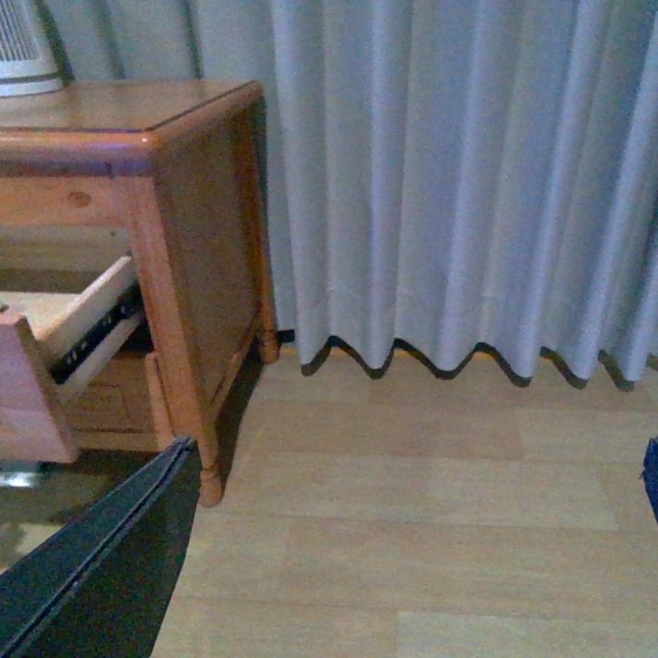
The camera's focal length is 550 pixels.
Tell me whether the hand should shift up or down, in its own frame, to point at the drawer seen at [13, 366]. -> The gripper should go down.
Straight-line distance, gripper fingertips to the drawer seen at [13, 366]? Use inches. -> 15 in in a straight line.
